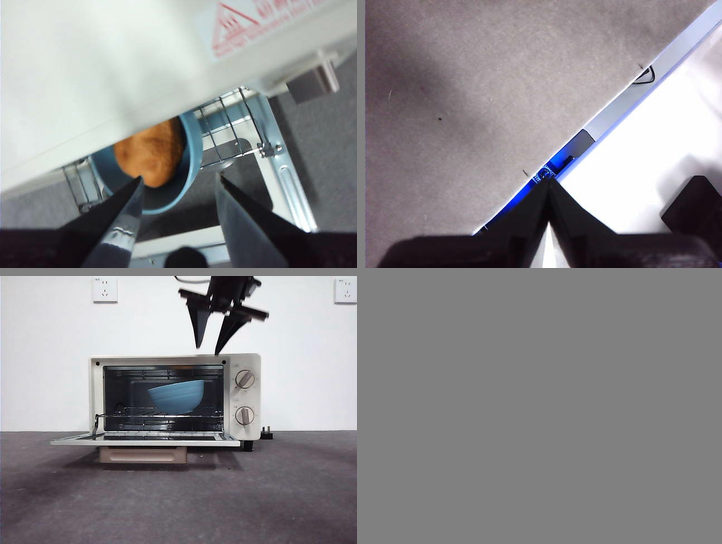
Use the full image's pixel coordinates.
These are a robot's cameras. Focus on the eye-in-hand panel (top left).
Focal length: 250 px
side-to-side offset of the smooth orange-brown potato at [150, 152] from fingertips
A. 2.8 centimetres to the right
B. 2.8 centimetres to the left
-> B
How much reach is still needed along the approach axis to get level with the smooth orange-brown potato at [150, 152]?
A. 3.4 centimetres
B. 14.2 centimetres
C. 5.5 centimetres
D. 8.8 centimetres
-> D
